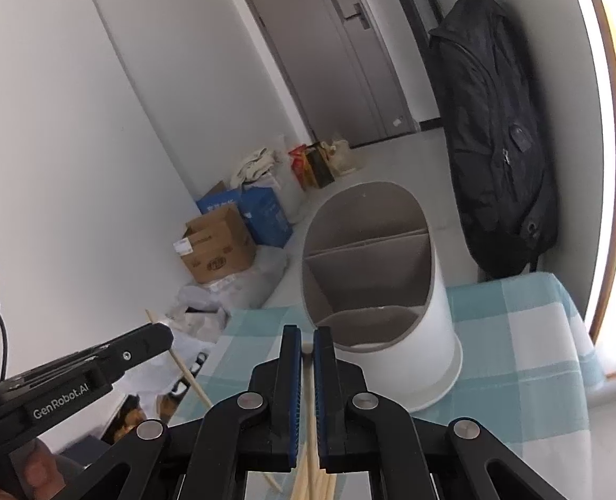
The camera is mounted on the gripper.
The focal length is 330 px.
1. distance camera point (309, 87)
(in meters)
2.392 meters
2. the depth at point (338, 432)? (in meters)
0.067 meters
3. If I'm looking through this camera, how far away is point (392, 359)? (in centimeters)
21.5 centimeters
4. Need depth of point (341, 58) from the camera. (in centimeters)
216.6 centimeters
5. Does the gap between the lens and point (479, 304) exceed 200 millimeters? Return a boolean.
True
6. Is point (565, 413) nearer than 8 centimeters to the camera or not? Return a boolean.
False
